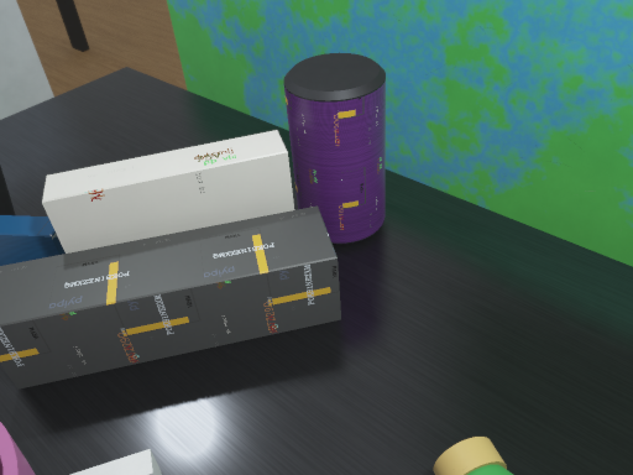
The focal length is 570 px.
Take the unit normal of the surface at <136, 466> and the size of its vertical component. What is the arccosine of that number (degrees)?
0 deg
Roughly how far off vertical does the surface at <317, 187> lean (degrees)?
0 deg
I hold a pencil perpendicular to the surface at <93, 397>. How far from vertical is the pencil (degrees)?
0 deg
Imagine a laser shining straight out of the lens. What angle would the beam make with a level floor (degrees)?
40 deg
